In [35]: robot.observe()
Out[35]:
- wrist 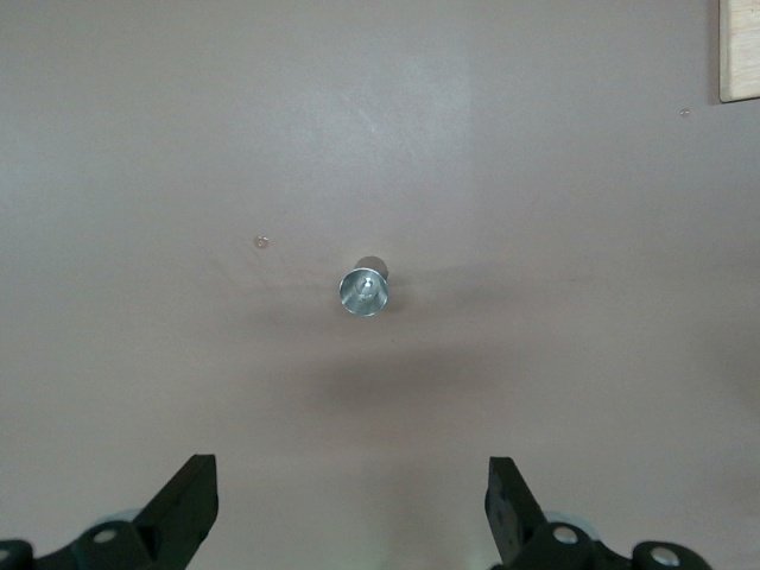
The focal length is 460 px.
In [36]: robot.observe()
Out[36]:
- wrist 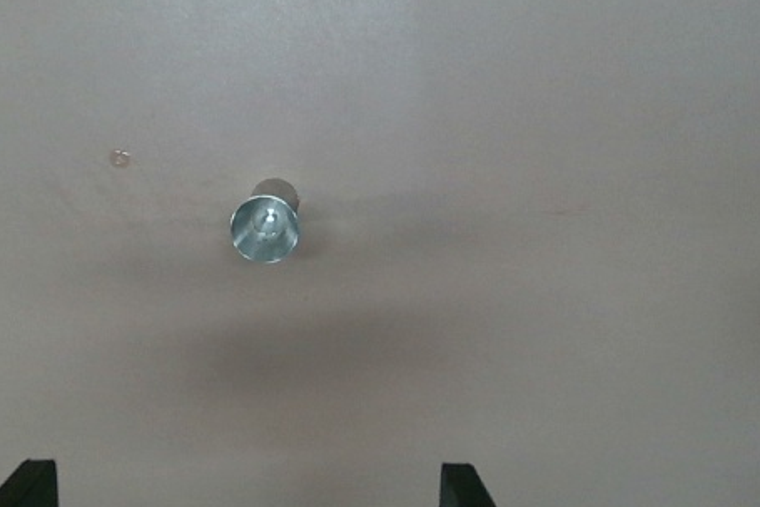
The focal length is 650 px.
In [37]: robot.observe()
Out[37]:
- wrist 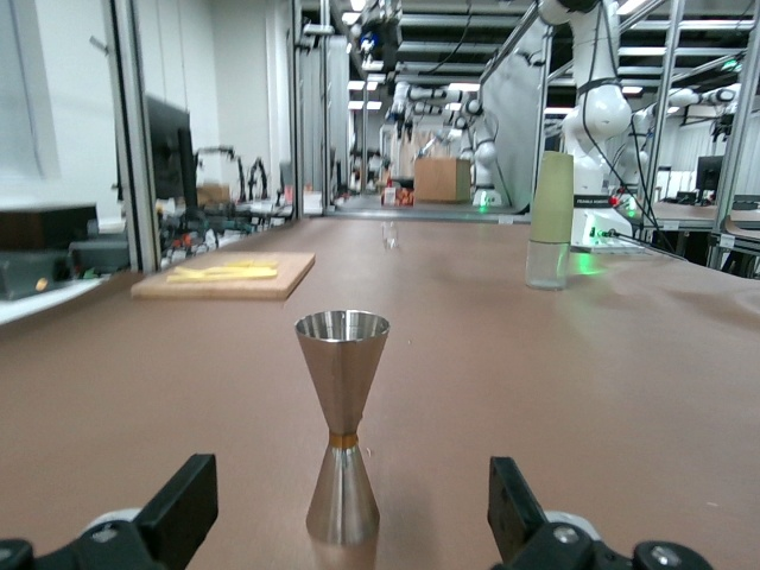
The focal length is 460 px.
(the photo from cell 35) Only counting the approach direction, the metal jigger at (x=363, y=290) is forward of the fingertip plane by 291 millimeters.
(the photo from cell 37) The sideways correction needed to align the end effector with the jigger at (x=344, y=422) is 11 millimeters to the left.
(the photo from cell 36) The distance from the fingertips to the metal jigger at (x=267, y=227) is 291 millimeters.
